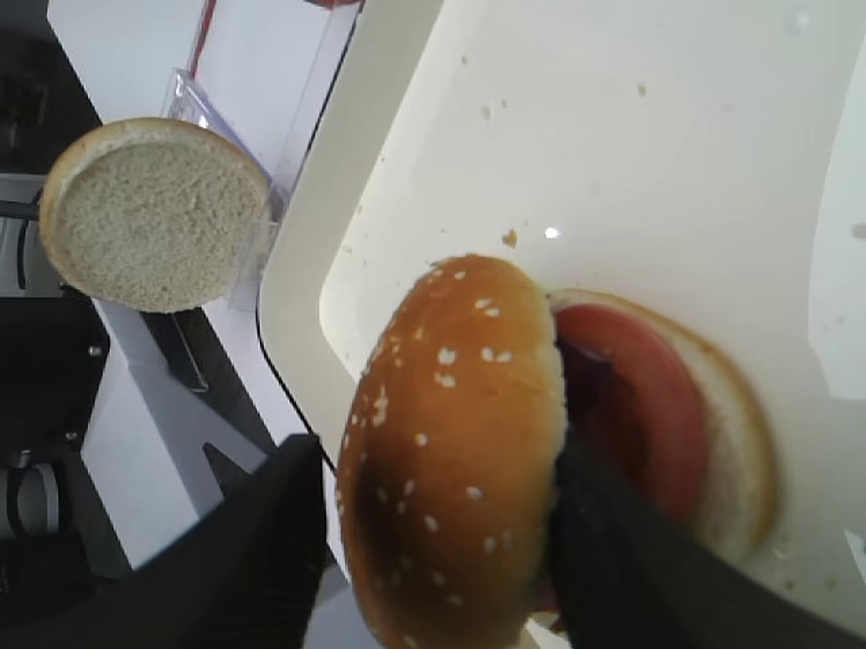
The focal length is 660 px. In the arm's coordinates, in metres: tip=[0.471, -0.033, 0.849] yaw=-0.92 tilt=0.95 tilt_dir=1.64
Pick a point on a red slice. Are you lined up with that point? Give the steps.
Red slice: at (637, 404)
Spot straight below the gripper: (435, 487)
Offset right in the image ≈ 0.011 m
Offset up in the image ≈ 0.013 m
Image right, in the arm's axes = (cos(yaw), sin(yaw)) = (cos(-0.92), sin(-0.92)) = (0.606, -0.796)
Image up, in the arm's axes = (-sin(yaw), cos(yaw)) = (0.796, 0.606)
Move = offset right × image right + offset up × image up = 0.011 × (0.606, -0.796) + 0.013 × (0.796, 0.606) = (0.017, -0.001) m
Goal = tip + move = (0.471, -0.033) + (0.017, -0.001) = (0.488, -0.034) m
Length of the move = √(0.017² + (-0.001)²) = 0.017 m
Lined up (within 0.02 m)? 0.017 < 0.02, so yes
